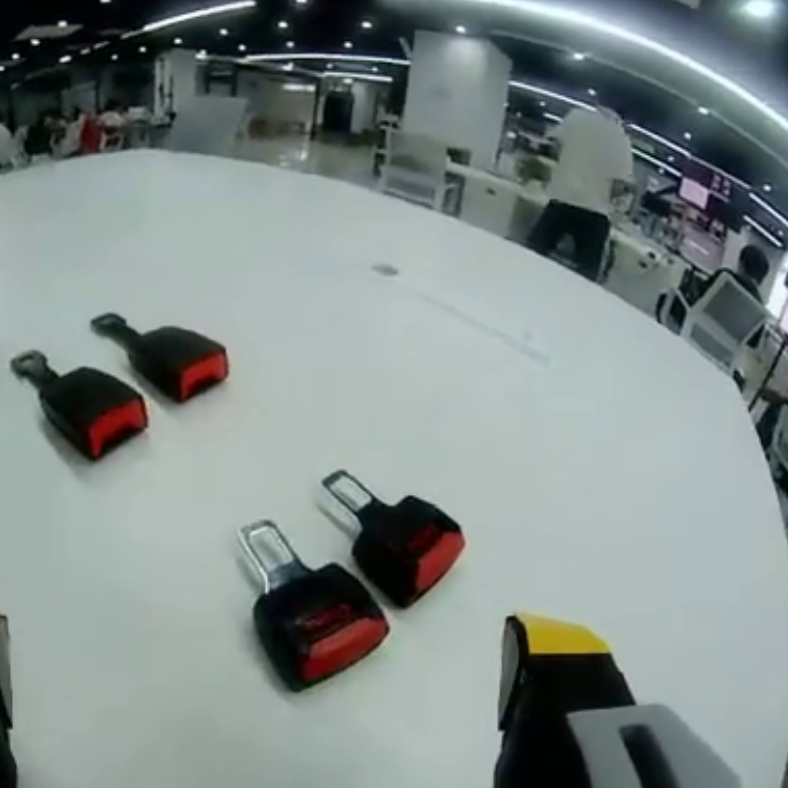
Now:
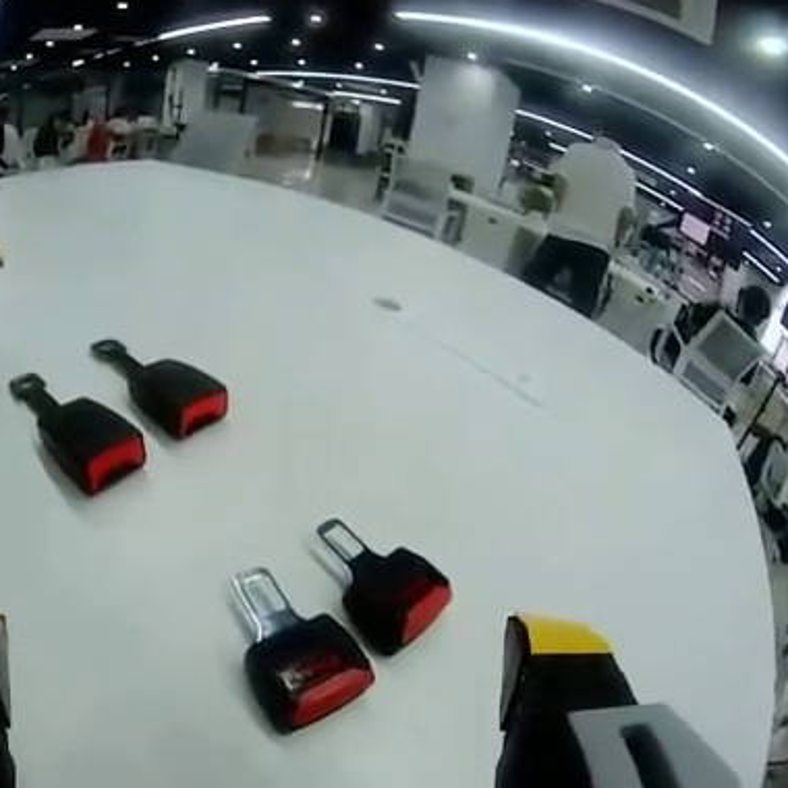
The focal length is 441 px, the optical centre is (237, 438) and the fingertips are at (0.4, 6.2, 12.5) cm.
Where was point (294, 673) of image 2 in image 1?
[304, 625]
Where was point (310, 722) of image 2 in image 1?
[323, 678]
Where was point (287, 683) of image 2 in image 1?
[297, 636]
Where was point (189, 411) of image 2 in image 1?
[189, 374]
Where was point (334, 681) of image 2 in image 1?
[346, 632]
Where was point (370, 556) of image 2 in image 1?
[378, 506]
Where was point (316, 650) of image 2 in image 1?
[326, 600]
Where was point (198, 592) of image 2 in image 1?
[204, 548]
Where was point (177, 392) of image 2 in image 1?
[177, 357]
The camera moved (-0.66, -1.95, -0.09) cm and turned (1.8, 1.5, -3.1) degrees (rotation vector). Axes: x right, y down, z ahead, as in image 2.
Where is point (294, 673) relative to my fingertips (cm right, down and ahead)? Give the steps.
Match in image 1: (304, 625)
Lens distortion: too large to triangulate
Estimated depth ≈ 18.6 cm
Right of the camera ≈ 2.7 cm
Down from the camera ≈ 11.1 cm
From the fingertips = (right, down, depth) - fingertips = (2.7, 11.1, 18.6) - (0.4, 6.2, 12.5) = (2.3, 4.9, 6.1) cm
Between the fingers? no
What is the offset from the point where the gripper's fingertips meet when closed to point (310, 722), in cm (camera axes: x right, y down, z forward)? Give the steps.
Match in image 1: (323, 678)
Lens distortion: too large to triangulate
Estimated depth ≈ 18.2 cm
Right of the camera ≈ 3.6 cm
Down from the camera ≈ 14.0 cm
From the fingertips = (right, down, depth) - fingertips = (3.6, 14.0, 18.2) - (0.4, 6.2, 12.5) = (3.2, 7.8, 5.7) cm
Between the fingers? no
